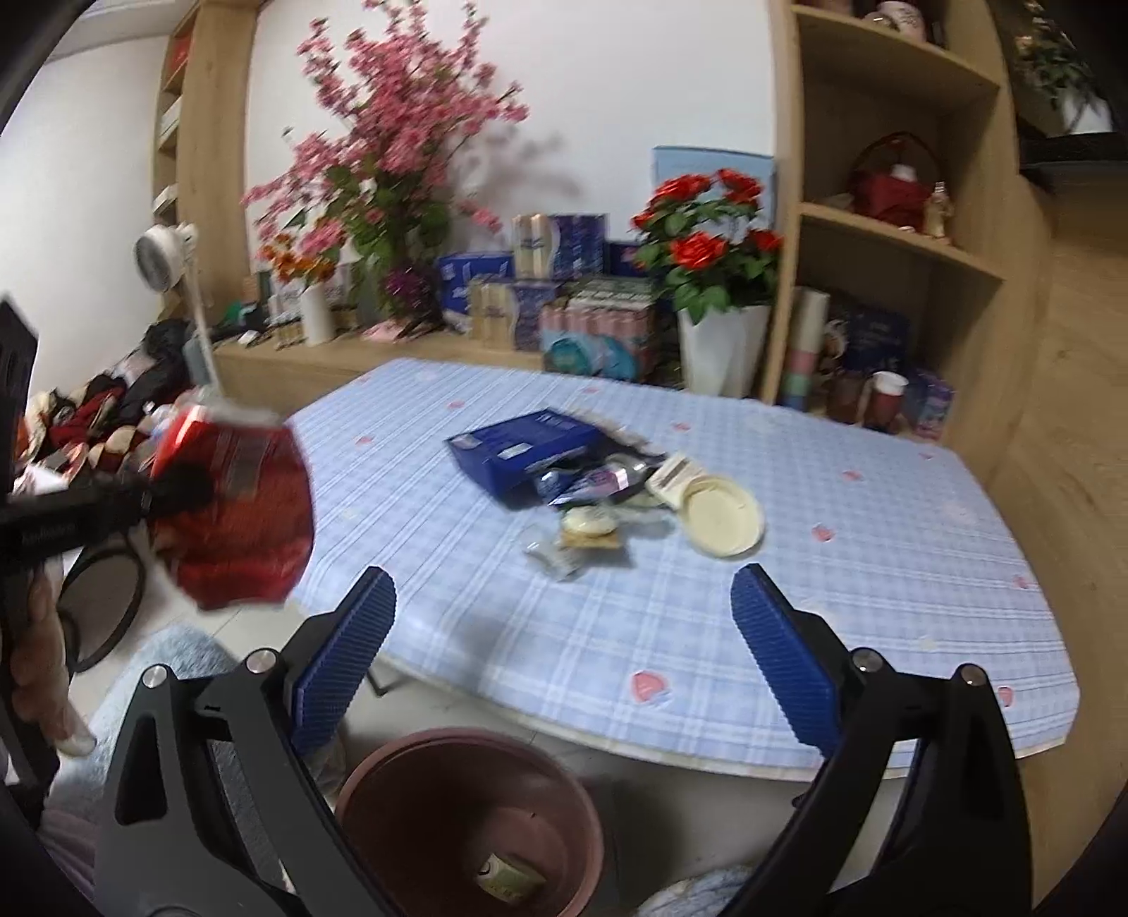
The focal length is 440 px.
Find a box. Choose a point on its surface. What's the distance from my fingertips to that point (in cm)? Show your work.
Where the fingertips would meet: pixel (568, 572), depth ≈ 12.9 cm
Box: pixel (499, 456), depth ≈ 45.1 cm
Forward = object depth - fingertip depth = 45.1 - 12.9 = 32.2 cm
Right of the fingertips ≈ -6.9 cm
Down from the fingertips ≈ -3.2 cm
Distance = √(forward² + right² + down²) = √(32.2² + (-6.9)² + (-3.2)²) = 33.1 cm
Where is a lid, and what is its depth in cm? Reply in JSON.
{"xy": [722, 517], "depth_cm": 42.3}
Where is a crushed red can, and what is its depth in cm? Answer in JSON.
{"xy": [244, 549], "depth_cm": 16.5}
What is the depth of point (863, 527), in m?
0.416
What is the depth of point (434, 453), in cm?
56.1
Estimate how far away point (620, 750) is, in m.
0.257
